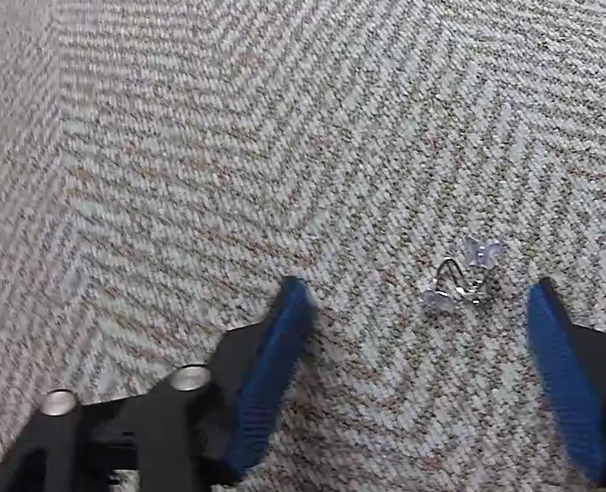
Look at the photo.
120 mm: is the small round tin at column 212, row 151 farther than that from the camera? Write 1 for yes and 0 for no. I can't find the small round tin in this picture.
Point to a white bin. I can't find the white bin in this picture.
